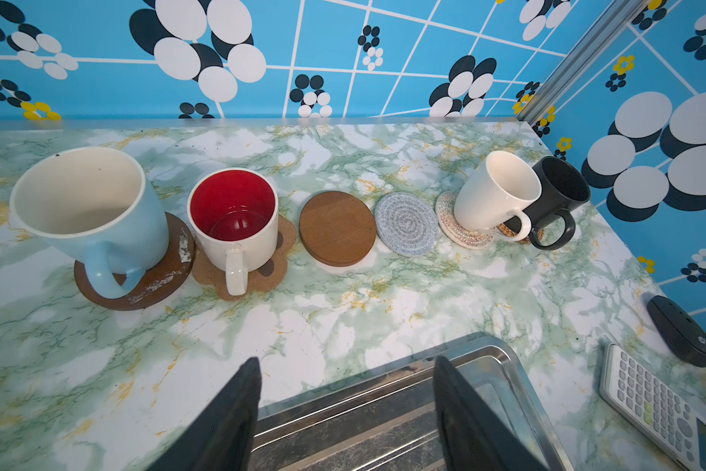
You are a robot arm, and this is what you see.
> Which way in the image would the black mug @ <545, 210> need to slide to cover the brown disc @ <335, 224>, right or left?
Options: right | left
left
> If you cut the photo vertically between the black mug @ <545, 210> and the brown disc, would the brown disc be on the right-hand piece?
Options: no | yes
no
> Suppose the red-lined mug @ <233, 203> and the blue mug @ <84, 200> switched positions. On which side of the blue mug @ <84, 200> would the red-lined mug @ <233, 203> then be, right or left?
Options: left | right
left
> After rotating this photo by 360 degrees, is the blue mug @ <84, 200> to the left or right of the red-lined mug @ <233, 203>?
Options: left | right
left
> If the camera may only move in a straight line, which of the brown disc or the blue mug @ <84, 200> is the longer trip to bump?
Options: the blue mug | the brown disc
the brown disc
